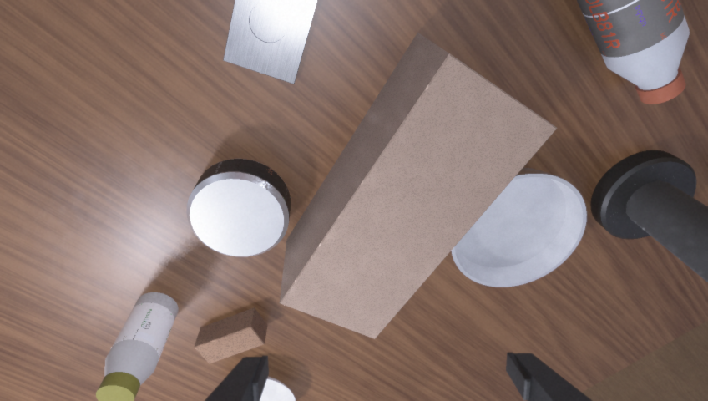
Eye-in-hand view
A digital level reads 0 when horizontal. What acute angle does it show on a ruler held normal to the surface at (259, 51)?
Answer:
90°.
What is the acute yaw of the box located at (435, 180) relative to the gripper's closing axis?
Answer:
58°.
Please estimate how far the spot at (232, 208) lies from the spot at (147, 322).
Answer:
15 cm.
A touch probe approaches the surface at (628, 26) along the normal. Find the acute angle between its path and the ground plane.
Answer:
54°.
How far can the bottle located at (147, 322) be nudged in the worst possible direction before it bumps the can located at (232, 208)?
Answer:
10 cm.
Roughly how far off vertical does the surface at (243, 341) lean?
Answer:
90°.
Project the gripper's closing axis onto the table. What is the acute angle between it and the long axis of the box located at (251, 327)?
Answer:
22°.
